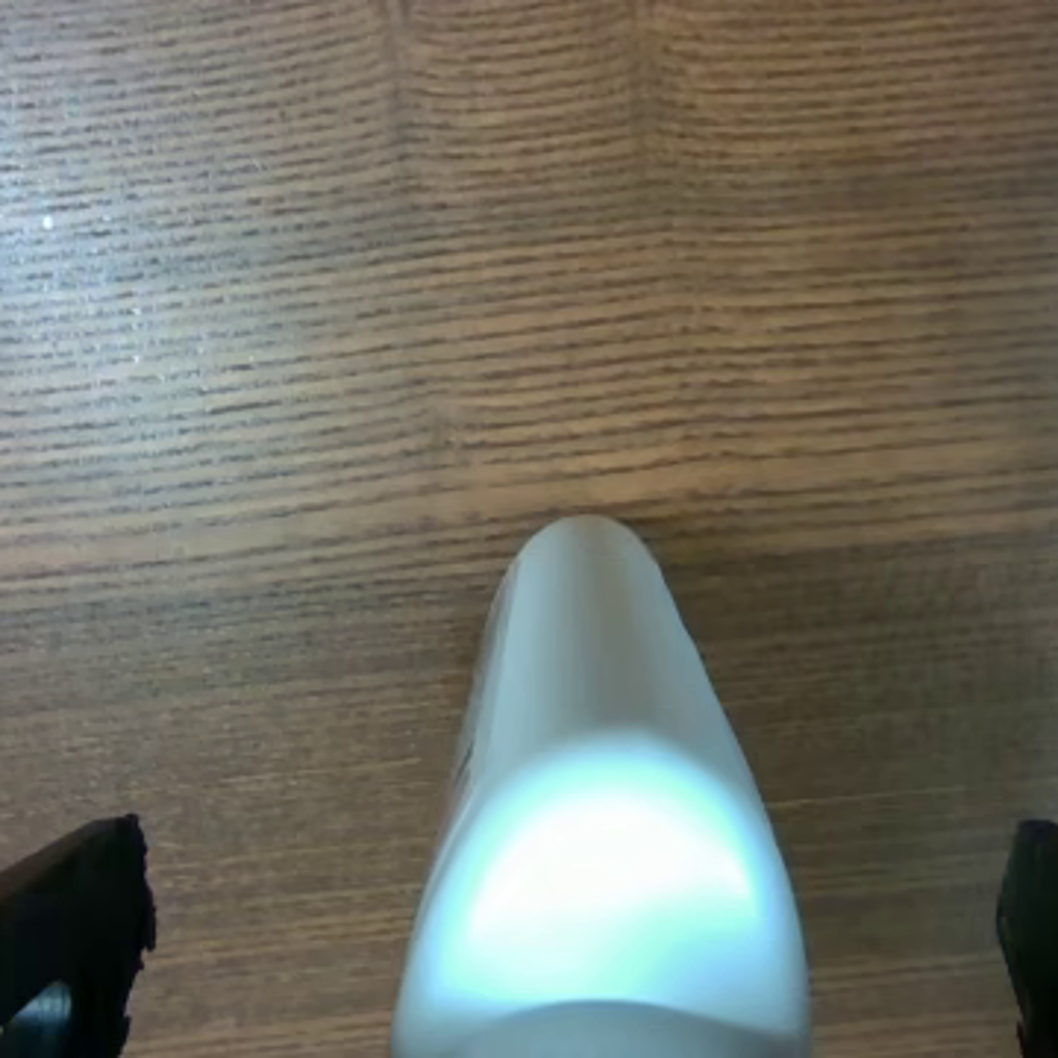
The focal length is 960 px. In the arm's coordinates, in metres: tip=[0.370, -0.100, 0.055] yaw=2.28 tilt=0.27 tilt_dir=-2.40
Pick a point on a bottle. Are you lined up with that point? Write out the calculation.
Bottle: at (595, 794)
Going straight down, the gripper lands at: (577, 662)
Gap right in the image ≈ 0.002 m
Gap up in the image ≈ 0.021 m, ignoring height (the point only appears below the landing spot because of the viewpoint)
Image right, in the arm's axes = (cos(yaw), sin(yaw)) = (cos(2.28), sin(2.28)) = (-0.651, 0.759)
Image up, in the arm's axes = (-sin(yaw), cos(yaw)) = (-0.759, -0.651)
Move = gap right * image right + gap up * image up = 0.002 * (-0.651, 0.759) + 0.021 * (-0.759, -0.651) = (-0.017, -0.012) m
Goal = tip + move = (0.370, -0.100) + (-0.017, -0.012) = (0.353, -0.112) m
Distance to move = sqrt((-0.017)^2 + (-0.012)^2) = 0.021 m
Lined up (within 0.02 m)? 0.021 >= 0.02, so no
